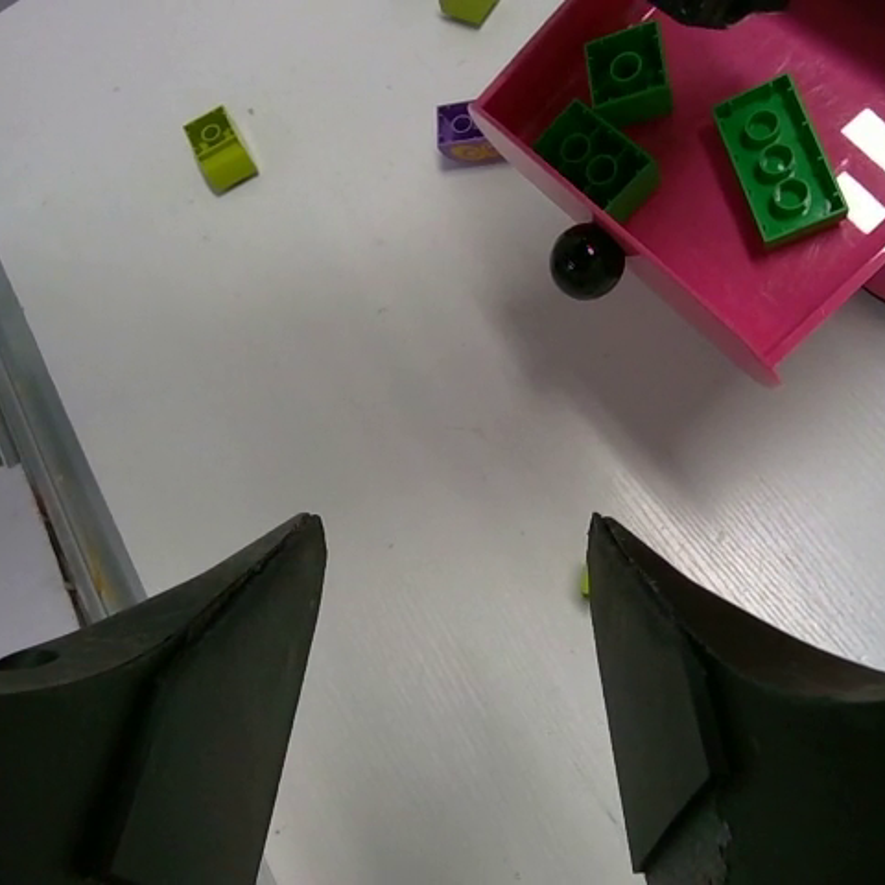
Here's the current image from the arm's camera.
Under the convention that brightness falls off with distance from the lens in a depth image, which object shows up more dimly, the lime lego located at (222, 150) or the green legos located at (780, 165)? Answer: the lime lego
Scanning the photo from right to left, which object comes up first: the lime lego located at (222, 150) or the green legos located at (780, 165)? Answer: the green legos
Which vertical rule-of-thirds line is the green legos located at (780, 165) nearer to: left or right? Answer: right
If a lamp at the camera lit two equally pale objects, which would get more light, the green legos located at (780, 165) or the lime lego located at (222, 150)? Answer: the green legos
